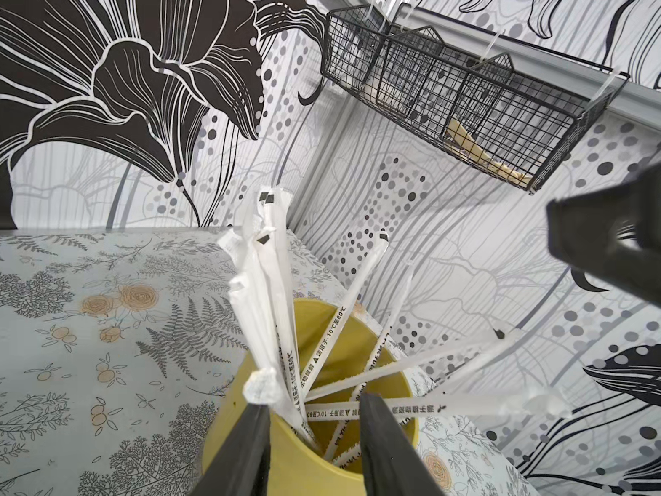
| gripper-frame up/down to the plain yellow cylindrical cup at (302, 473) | Down by 2.4 inches |
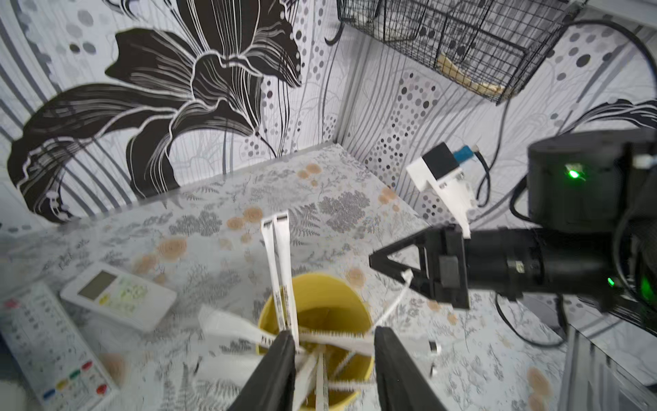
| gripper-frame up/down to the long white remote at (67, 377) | Down by 7.2 inches |
